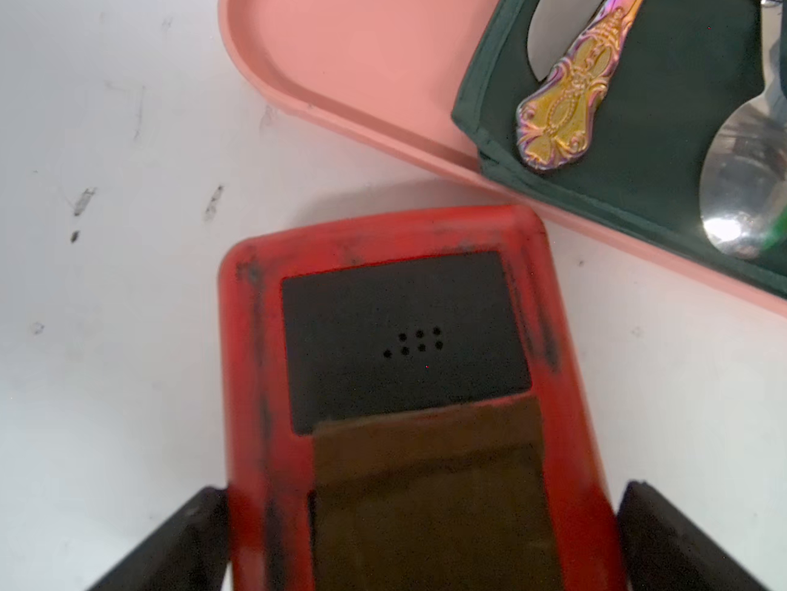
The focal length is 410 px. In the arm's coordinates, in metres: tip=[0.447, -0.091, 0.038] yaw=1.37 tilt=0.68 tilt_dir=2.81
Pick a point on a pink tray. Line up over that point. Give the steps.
Pink tray: pixel (356, 10)
Where the gripper would land: (427, 501)
Offset right in the image ≈ -0.022 m
Offset up in the image ≈ 0.144 m
Image right, in the arm's axes = (cos(yaw), sin(yaw)) = (cos(1.37), sin(1.37)) = (0.199, 0.980)
Image up, in the arm's axes = (-sin(yaw), cos(yaw)) = (-0.980, 0.199)
Move = offset right × image right + offset up × image up = -0.022 × (0.199, 0.980) + 0.144 × (-0.980, 0.199) = (-0.145, 0.007) m
New position = tip + move = (0.447, -0.091) + (-0.145, 0.007) = (0.302, -0.084) m
Distance to move = √((-0.145)² + 0.007²) = 0.145 m
Lined up before the move (within 0.02 m)? 0.145 ≥ 0.02, so no
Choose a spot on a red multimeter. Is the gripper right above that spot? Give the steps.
Red multimeter: pixel (404, 356)
Where the gripper would land: (427, 501)
Offset right in the image ≈ -0.006 m
Offset up in the image ≈ 0.031 m
Image right, in the arm's axes = (cos(yaw), sin(yaw)) = (cos(1.37), sin(1.37)) = (0.199, 0.980)
Image up, in the arm's axes = (-sin(yaw), cos(yaw)) = (-0.980, 0.199)
Move = offset right × image right + offset up × image up = -0.006 × (0.199, 0.980) + 0.031 × (-0.980, 0.199) = (-0.032, 0.000) m
New position = tip + move = (0.447, -0.091) + (-0.032, 0.000) = (0.415, -0.091) m
Distance to move = √((-0.032)² + 0.000²) = 0.032 m
Lined up (within 0.02 m)? 0.032 ≥ 0.02, so no
